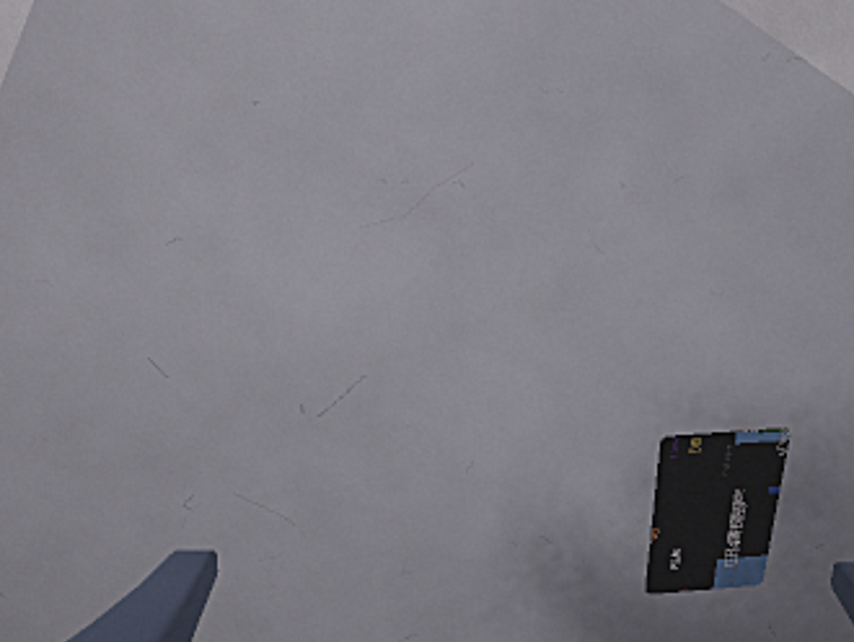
Prompt: how much sideways and how much vertical for the gripper to target the spot at <687, 148>
Response: right: 6.9 centimetres, up: 3.1 centimetres

Prompt: How far sideways must you move the gripper to be aligned with the card?
Response: right: 10.2 centimetres

Prompt: Move the end effector until it points at the spot at <834, 3> — how far in each direction, sideways and vertical?
Response: right: 11.3 centimetres, up: 7.8 centimetres

